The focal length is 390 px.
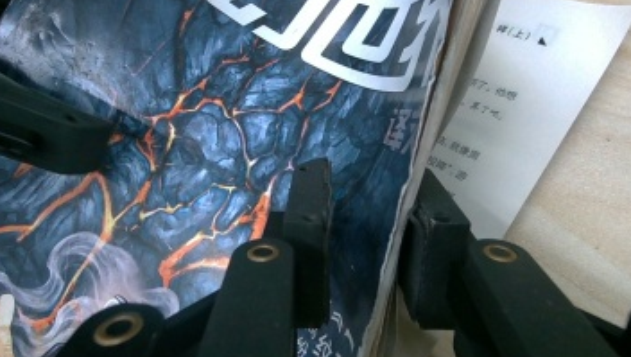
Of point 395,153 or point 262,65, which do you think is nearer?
point 395,153

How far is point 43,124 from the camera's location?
0.125 meters

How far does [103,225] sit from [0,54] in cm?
7.5

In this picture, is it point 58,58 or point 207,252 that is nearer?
point 207,252

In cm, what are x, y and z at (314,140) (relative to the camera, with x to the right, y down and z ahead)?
(0.0, -1.1, 10.8)

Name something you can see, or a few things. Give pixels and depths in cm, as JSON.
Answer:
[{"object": "white printed sheet", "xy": [520, 113], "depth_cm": 11.7}]

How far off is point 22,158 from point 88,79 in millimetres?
39

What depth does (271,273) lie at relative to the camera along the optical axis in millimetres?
64

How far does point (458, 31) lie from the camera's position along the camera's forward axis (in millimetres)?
76

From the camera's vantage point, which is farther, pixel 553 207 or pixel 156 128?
pixel 156 128

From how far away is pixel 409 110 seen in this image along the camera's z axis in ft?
0.303

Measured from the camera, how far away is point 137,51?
15.0 centimetres

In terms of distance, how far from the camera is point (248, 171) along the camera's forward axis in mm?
131

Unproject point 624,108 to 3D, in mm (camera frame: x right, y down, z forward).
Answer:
(89, -20, 108)

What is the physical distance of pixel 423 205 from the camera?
0.076 meters

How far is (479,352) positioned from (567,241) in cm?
5.9

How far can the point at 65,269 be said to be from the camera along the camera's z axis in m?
0.145
